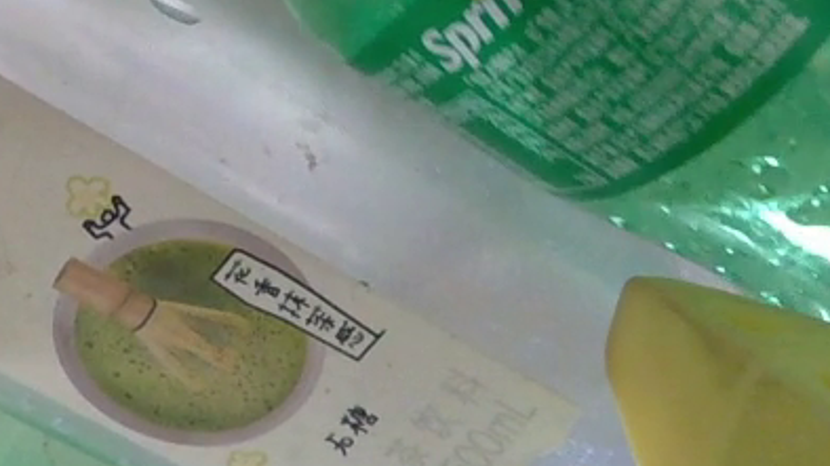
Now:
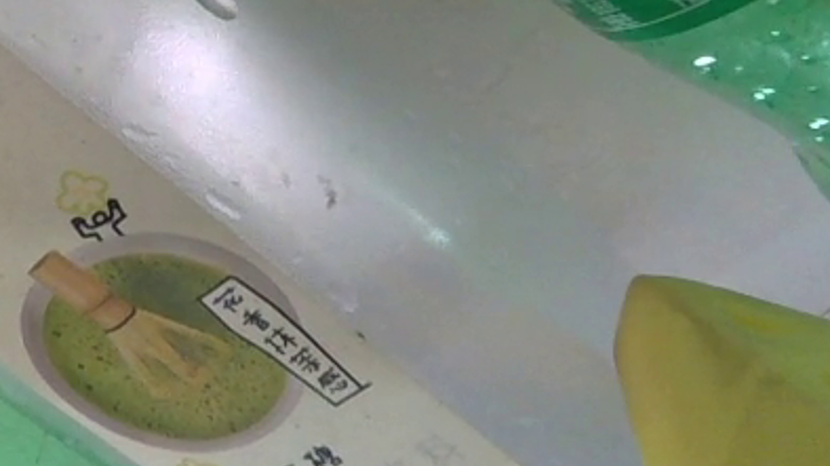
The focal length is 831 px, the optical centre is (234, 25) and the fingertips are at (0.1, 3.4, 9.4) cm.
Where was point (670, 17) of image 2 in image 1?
[580, 189]
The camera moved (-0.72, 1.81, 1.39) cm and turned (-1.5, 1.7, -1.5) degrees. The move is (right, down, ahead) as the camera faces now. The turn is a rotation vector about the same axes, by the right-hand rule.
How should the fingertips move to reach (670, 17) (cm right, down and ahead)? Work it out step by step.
In image 1: (580, 189)
Lens distortion: small
Without the rotation = (580, 189) rotated by (1.5, -1.7, 1.5) degrees = (546, 173)
Disparity in y = 173 - 17 = 156 px
Pixels from centre = 173 - 25 = 148 px
Depth = (focal length * move down - pixels from centre * move ahead) / disparity = (831 * 1.81 - 148 * 1.39) / 156 = (1504.11 - 205.72) / 156 = 1298.39 / 156 = 8.3 cm
Right of the camera = (x - centre x) * depth / focal length = (670 - 234) * 8.3 / 831 = 4.4 cm
Down from the camera = (y - centre y) * depth / focal length = (17 - 25) * 8.3 / 831 = -0.1 cm
Offset = (right, down, depth) - fingertips = (4.4, -0.1, 8.3) - (0.1, 3.4, 9.4) = (4.3, -3.5, -1.1) cm
Between the fingers? no
